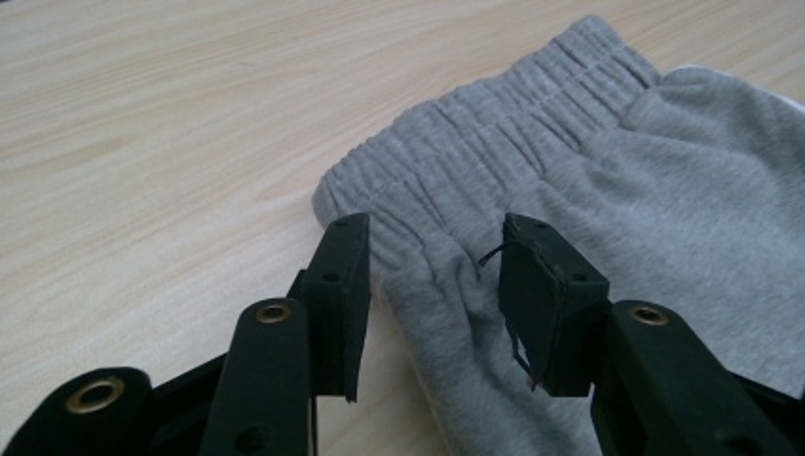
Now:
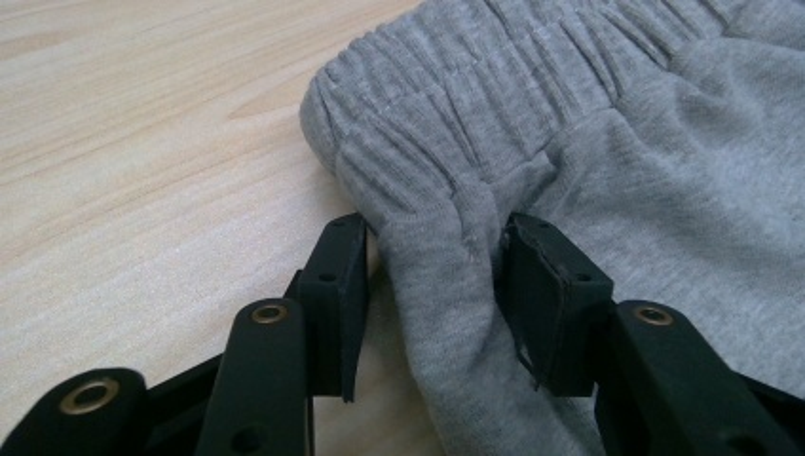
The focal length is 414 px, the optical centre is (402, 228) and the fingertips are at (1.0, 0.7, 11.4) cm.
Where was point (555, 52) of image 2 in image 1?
[494, 144]
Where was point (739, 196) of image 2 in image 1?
[646, 238]
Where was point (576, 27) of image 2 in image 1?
[508, 126]
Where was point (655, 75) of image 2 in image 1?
[569, 156]
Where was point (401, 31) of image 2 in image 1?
[382, 140]
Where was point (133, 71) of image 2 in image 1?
[179, 166]
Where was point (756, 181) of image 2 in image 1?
[659, 229]
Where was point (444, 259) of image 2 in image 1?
[421, 300]
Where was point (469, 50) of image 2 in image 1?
[432, 147]
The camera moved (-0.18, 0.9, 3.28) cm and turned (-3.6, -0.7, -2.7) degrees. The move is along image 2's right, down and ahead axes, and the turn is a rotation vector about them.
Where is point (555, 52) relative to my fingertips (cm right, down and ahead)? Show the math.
Match in image 1: (494, 144)
Lens distortion: small
Without the rotation = (494, 144) rotated by (3.6, 0.7, 2.7) degrees = (505, 121)
Shift in y = 121 - 52 = 69 px
Pixels from centre = 121 - 228 = -107 px
Depth = (focal length · move down - pixels from centre · move ahead) / shift = (414 · 0.9 - (-107) · 3.28) / 69 = (372.6 - (-350.96)) / 69 = 723.56 / 69 = 10.5 cm
Right of the camera = (x - centre x) · depth / focal length = (555 - 402) · 10.5 / 414 = 3.9 cm
Down from the camera = (y - centre y) · depth / focal length = (52 - 228) · 10.5 / 414 = -4.5 cm
From the fingertips = (right, down, depth) - fingertips = (3.9, -4.5, 10.5) - (1.0, 0.7, 11.4) = (2.9, -5.2, -0.9) cm
Would the fingertips close on that exact spot? no
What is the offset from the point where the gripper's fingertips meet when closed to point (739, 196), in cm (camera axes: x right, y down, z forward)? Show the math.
Match in image 1: (646, 238)
Lens distortion: small
Without the rotation = (646, 238) rotated by (3.6, 0.7, 2.7) degrees = (653, 224)
Shift in x = 653 - 739 = -86 px
Pixels from centre = 653 - 402 = 251 px
Depth = (focal length · move right - pixels from centre · move ahead) / shift = (414 · (-0.18) - 251 · 3.28) / (-86) = (-74.52 - 823.28) / (-86) = -897.8 / (-86) = 10.4 cm
Right of the camera = (x - centre x) · depth / focal length = (739 - 402) · 10.4 / 414 = 8.5 cm
Down from the camera = (y - centre y) · depth / focal length = (196 - 228) · 10.4 / 414 = -0.8 cm
From the fingertips = (right, down, depth) - fingertips = (8.5, -0.8, 10.4) - (1.0, 0.7, 11.4) = (7.5, -1.5, -1.0) cm
Would the fingertips close on that exact spot? no
